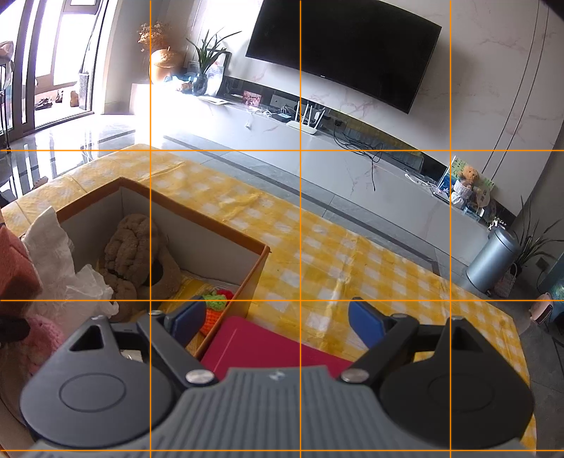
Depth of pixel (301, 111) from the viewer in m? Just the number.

1.67

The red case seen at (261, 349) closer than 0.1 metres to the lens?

nope

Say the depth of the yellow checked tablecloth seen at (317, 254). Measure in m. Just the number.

0.45

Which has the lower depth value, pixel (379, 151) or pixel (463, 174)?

pixel (463, 174)

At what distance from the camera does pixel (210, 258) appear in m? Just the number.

0.28

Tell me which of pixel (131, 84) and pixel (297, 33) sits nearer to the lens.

pixel (297, 33)

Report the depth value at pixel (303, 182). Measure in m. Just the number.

1.65

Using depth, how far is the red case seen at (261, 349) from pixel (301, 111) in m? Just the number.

1.78

